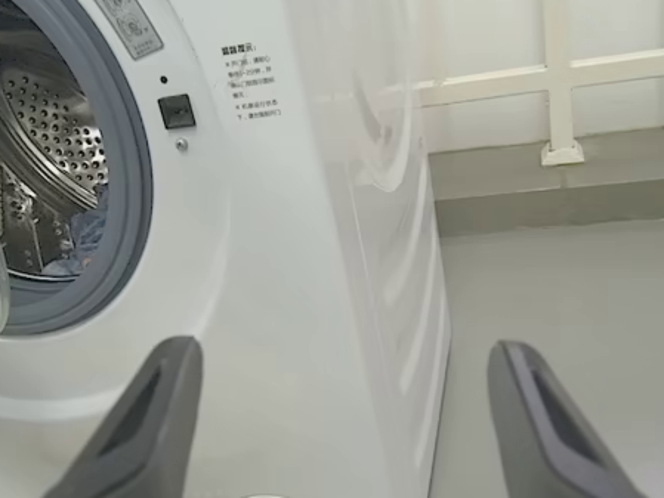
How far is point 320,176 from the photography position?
44.0 cm

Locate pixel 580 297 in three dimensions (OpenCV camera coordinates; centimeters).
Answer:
(34.0, 6.6, 99.9)

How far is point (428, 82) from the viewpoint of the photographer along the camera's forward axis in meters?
1.158

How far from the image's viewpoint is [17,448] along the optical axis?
0.618 meters

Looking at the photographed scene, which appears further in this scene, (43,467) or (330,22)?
(43,467)

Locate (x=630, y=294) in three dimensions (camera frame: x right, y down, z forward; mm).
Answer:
(403, 61, 985)

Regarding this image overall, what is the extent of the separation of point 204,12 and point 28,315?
0.298 m

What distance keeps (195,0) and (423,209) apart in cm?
40.4

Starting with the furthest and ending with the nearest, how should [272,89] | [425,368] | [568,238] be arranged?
[568,238], [425,368], [272,89]

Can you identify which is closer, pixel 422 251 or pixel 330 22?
pixel 330 22

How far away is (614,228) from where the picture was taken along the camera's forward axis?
3.794 feet

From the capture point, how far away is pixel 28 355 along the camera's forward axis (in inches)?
23.15

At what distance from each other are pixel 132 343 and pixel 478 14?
0.811 metres

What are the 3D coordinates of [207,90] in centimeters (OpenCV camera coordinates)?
(-7.6, -9.7, 44.1)

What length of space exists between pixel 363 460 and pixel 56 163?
1.561 feet

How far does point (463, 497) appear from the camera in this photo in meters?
0.714

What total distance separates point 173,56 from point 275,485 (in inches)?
13.15

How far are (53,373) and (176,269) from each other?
6.46 inches

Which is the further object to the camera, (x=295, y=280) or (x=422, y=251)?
(x=422, y=251)

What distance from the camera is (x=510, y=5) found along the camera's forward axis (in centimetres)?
110.9

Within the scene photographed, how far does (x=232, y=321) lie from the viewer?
50.4cm

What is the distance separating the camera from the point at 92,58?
1.466 feet

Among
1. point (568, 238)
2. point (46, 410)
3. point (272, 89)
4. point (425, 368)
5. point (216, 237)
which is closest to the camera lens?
point (272, 89)
